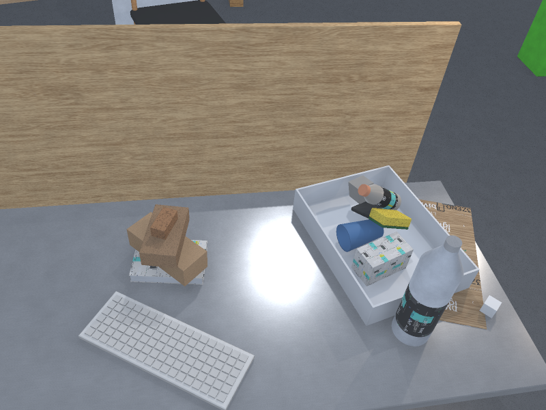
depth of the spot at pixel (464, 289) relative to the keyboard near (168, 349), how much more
roughly 0.18 meters

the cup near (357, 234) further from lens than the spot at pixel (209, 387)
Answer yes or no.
yes

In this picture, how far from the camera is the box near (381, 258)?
roughly 1.21 meters

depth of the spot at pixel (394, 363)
roughly 1.10 meters

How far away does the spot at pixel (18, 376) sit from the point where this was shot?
roughly 1.03 meters

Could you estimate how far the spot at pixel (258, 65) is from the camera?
roughly 1.38 meters

